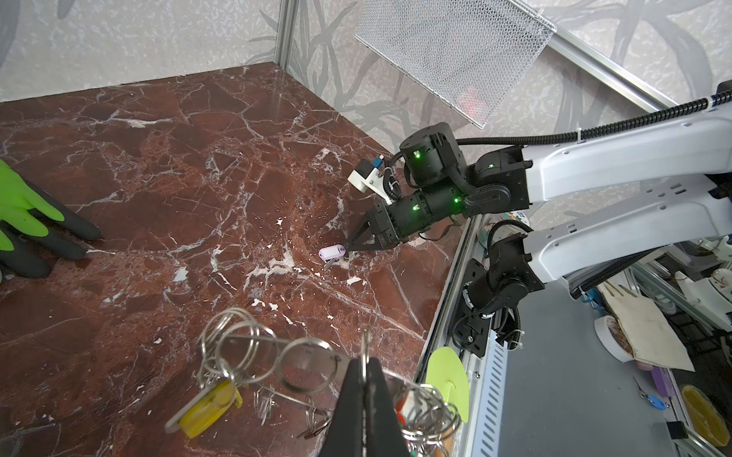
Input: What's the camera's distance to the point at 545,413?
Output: 42.8 cm
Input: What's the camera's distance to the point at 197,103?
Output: 53.2 cm
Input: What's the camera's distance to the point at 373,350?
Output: 37.8 cm
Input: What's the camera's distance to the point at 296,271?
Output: 40.2 cm
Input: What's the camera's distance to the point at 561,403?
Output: 45.2 cm
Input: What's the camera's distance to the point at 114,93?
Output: 46.2 cm
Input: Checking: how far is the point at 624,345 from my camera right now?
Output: 58.0 cm
